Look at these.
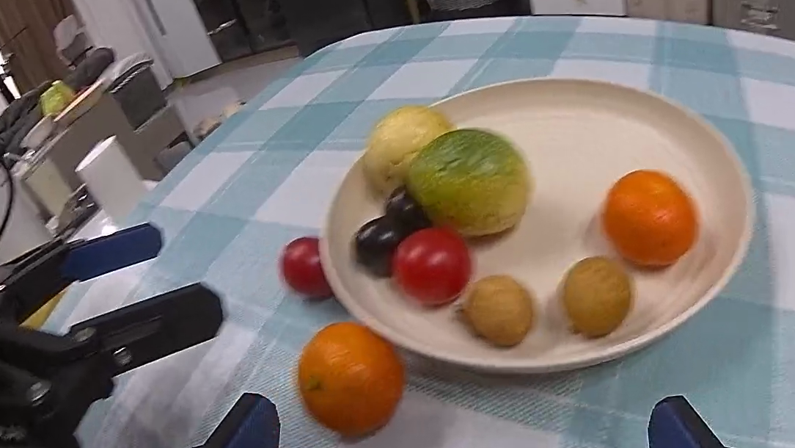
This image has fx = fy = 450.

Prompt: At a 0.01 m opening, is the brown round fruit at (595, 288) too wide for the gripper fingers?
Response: yes

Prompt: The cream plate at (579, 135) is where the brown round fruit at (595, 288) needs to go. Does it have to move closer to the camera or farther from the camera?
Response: farther

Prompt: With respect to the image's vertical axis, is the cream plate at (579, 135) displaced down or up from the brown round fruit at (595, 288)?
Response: up

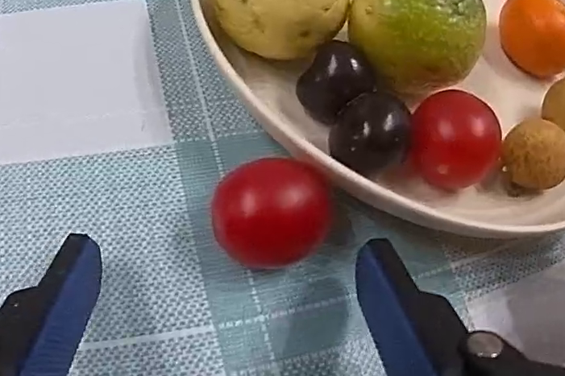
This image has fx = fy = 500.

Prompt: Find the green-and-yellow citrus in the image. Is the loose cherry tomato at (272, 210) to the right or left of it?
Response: left

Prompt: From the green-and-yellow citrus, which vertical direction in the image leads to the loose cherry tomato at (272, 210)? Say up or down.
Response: down

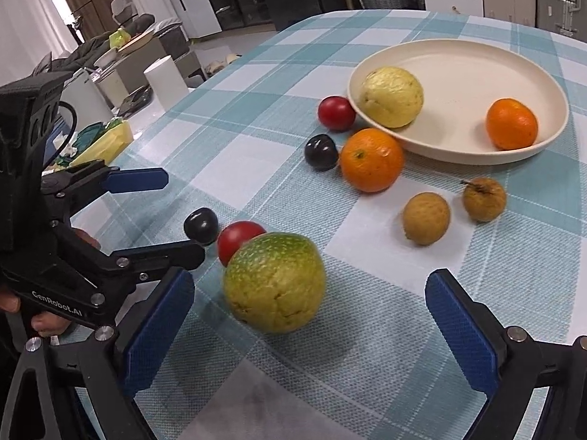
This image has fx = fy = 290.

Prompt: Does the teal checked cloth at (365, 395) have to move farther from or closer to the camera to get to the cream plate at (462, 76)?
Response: farther

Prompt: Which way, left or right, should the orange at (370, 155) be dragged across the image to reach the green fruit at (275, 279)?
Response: left

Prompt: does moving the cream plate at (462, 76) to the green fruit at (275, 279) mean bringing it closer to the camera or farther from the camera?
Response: closer

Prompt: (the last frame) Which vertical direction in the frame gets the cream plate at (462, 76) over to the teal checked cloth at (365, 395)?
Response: down

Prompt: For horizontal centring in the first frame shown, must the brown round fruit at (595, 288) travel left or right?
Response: left

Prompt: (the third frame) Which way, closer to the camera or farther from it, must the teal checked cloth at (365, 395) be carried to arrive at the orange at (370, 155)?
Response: farther

